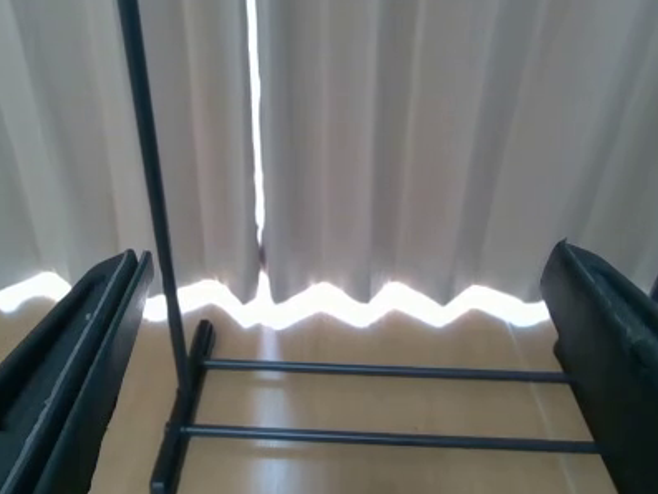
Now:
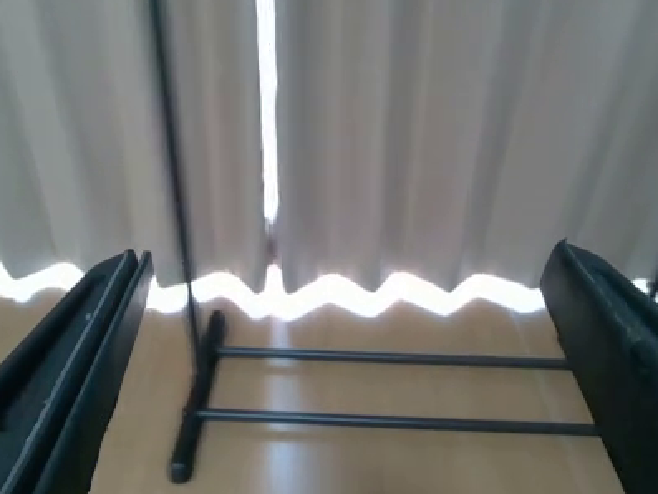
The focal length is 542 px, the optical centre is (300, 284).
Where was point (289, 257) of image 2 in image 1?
[278, 264]
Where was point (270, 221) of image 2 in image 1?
[260, 225]
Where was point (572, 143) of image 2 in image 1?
[571, 150]
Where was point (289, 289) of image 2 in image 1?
[278, 298]
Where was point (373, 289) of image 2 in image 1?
[366, 299]
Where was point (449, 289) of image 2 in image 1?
[444, 301]
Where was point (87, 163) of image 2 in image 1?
[71, 169]
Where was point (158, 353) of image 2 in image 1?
[143, 365]
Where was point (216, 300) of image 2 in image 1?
[205, 309]
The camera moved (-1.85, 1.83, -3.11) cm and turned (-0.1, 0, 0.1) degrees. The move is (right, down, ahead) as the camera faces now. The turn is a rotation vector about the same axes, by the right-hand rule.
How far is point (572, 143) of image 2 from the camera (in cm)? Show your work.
Match in image 1: (571, 150)
Lens distortion: small
Without the rotation = (571, 150) rotated by (0.1, 0, -0.1) degrees = (571, 149)
Shift in y = 149 - 143 = 6 px, too small to triangulate
Depth ≈ 97.9 cm
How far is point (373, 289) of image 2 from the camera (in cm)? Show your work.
Match in image 1: (366, 299)
Lens distortion: small
Without the rotation = (366, 299) rotated by (0.1, 0, -0.1) degrees = (366, 298)
Shift in y = 298 - 289 = 9 px, too small to triangulate
Depth ≈ 117.5 cm
